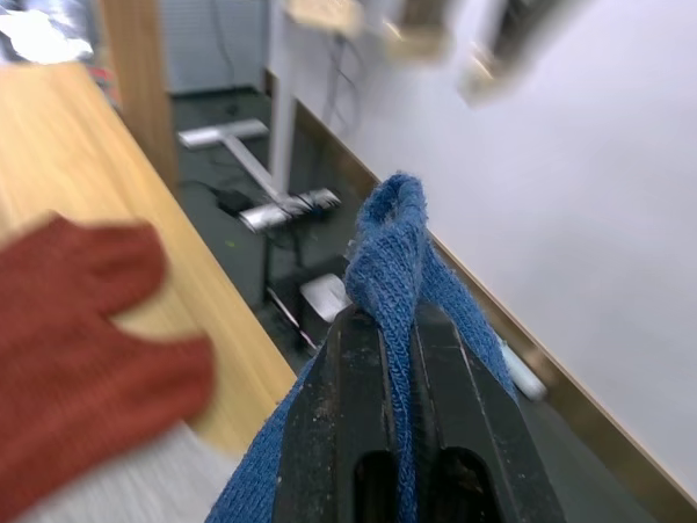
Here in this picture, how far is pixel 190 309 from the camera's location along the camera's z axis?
271 millimetres

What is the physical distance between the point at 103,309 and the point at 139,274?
30 millimetres

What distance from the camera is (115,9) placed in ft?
1.210

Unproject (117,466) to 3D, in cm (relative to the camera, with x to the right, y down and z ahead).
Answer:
(-10.3, 9.1, 19.9)

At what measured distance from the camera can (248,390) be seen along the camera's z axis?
24.3 cm

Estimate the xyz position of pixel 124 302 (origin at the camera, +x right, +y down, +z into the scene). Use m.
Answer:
(-0.130, 0.024, 0.261)

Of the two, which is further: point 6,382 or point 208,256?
point 208,256

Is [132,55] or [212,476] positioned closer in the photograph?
[212,476]

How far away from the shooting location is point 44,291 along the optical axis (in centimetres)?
25.2

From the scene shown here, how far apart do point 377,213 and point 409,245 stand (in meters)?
0.026

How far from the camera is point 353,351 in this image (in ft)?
0.235

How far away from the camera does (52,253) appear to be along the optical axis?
274 mm

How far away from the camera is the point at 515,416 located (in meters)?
0.065

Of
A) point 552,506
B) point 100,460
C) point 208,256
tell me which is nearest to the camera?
point 552,506

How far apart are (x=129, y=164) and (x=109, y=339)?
0.611 ft

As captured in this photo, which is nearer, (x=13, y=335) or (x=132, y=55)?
(x=13, y=335)

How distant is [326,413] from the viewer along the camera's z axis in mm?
65

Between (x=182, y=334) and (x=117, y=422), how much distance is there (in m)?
0.062

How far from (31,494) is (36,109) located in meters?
0.363

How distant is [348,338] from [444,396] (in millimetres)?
18

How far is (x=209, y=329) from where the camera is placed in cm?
26.4

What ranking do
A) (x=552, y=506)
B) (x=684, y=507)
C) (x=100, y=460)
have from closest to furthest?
(x=552, y=506) < (x=100, y=460) < (x=684, y=507)

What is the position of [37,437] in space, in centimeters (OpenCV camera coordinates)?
(-13.3, 7.6, 19.1)
